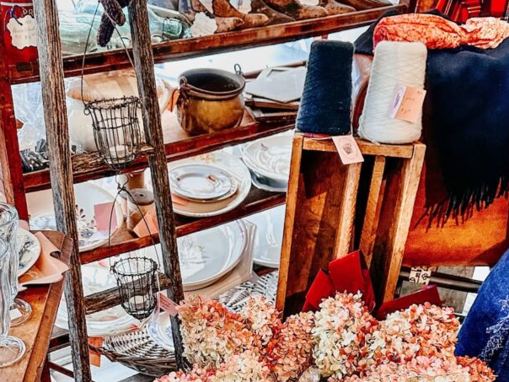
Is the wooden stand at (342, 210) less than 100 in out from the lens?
yes
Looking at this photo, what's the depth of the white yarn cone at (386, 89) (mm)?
1592 mm
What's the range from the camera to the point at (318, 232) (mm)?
1787 mm
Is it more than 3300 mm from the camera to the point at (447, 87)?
no
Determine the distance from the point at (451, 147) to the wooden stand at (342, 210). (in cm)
26.8 cm
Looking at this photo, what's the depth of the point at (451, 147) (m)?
1.765 m
